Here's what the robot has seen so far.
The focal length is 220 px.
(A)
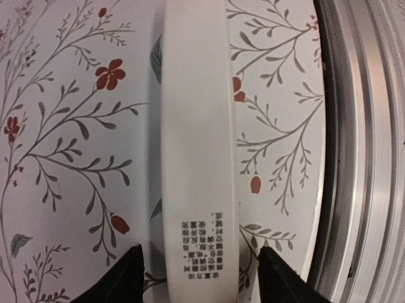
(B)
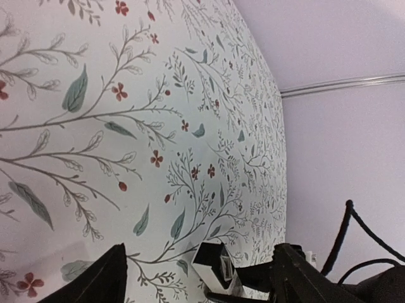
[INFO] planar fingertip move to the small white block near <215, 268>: 12 mm to the right / 81 mm down.
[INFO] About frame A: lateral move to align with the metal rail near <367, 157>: 105 mm to the right.
